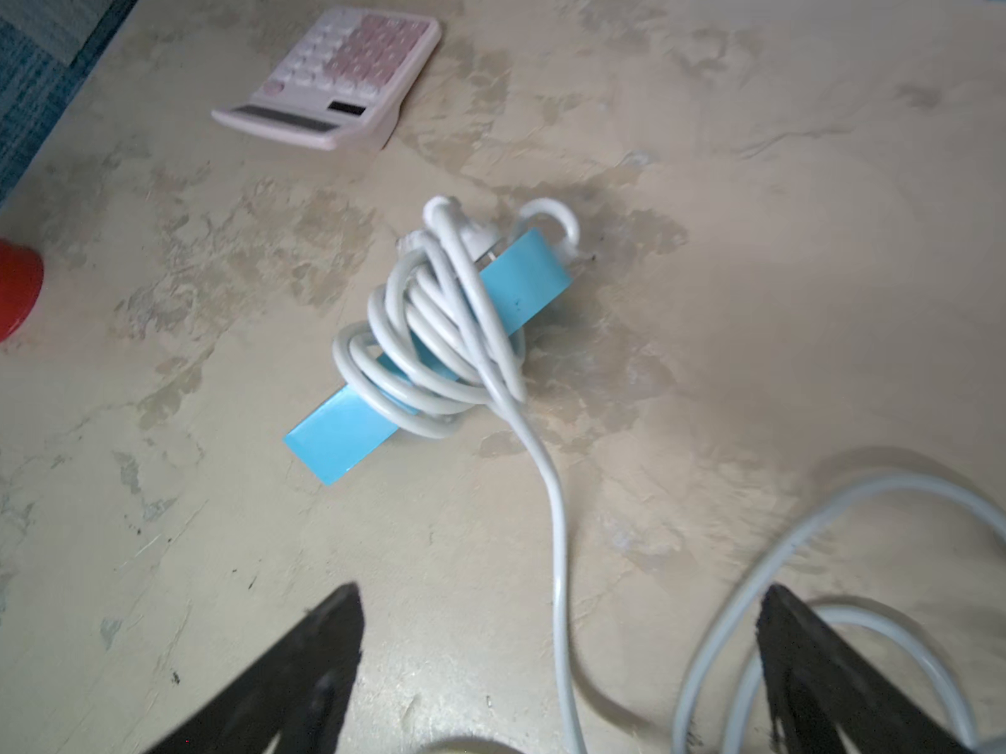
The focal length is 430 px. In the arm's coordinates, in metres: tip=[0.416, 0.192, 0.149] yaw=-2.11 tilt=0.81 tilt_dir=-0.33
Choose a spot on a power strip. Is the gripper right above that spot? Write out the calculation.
Power strip: at (340, 440)
Spot straight below the gripper: (618, 568)
Offset right in the image ≈ -0.128 m
Offset up in the image ≈ 0.055 m
Image right, in the arm's axes = (cos(yaw), sin(yaw)) = (cos(-2.11), sin(-2.11)) = (-0.513, -0.858)
Image up, in the arm's axes = (-sin(yaw), cos(yaw)) = (0.858, -0.513)
Move = offset right · image right + offset up · image up = -0.128 · (-0.513, -0.858) + 0.055 · (0.858, -0.513) = (0.113, 0.082) m
Target = tip + move = (0.416, 0.192) + (0.113, 0.082) = (0.529, 0.274) m
Length of the move = √(0.113² + 0.082²) = 0.140 m
Lined up (within 0.02 m)? 0.140 ≥ 0.02, so no
